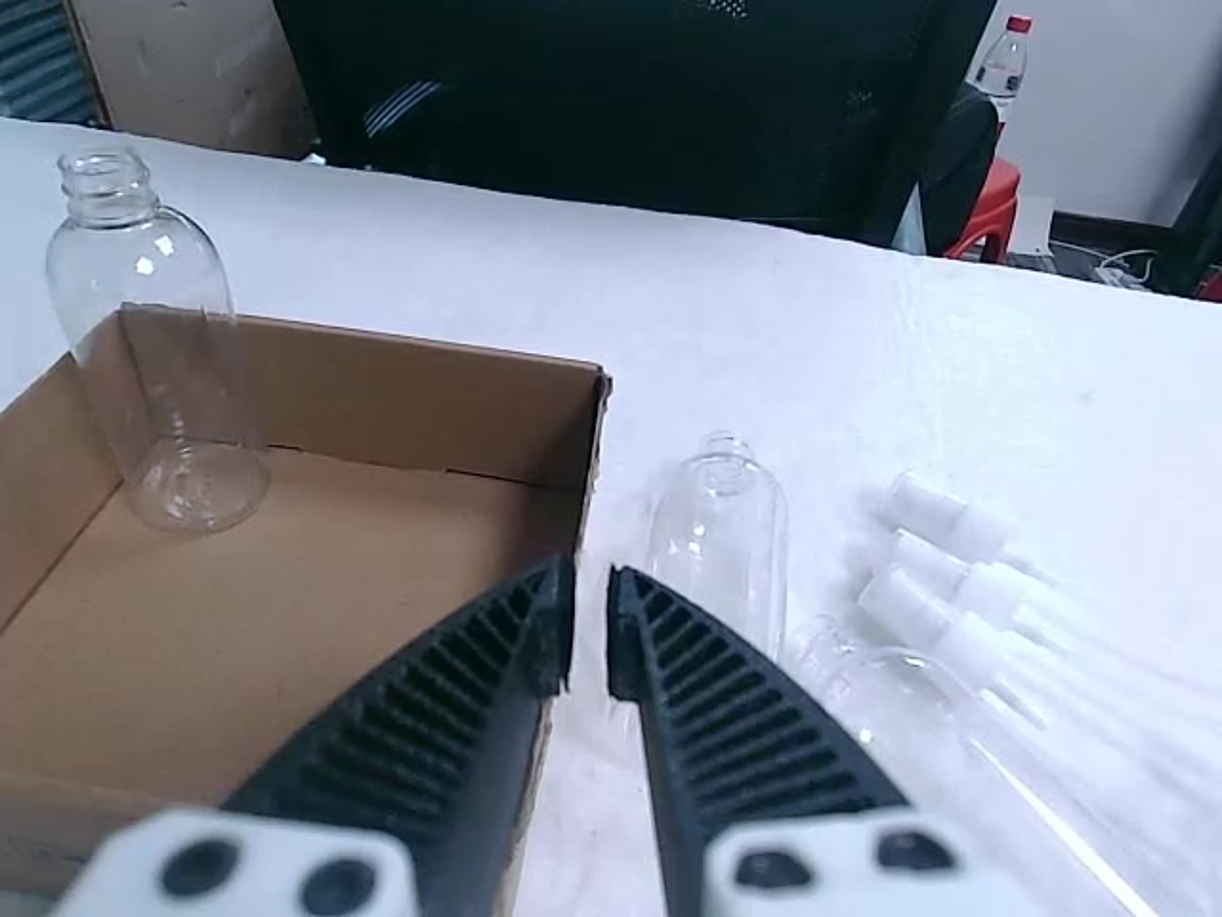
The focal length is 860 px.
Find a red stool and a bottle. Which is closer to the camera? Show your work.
Red stool: at (990, 224), depth ≈ 137.0 cm
Bottle: at (138, 285), depth ≈ 21.4 cm
Depths: 21.4 < 137.0
Closer to the camera: bottle
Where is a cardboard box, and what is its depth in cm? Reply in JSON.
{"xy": [163, 658], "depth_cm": 22.9}
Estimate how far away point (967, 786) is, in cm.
22.7
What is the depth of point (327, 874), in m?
0.07
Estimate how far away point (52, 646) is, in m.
0.23
